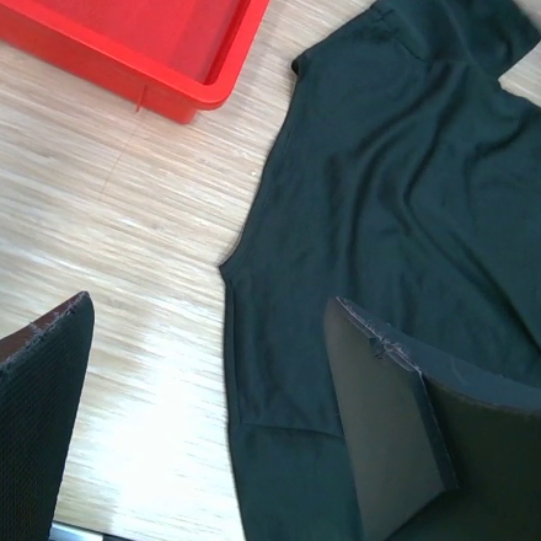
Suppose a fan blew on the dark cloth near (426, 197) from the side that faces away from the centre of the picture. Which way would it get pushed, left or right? left
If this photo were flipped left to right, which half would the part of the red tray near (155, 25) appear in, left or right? right
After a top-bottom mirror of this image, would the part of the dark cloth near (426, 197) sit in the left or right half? right
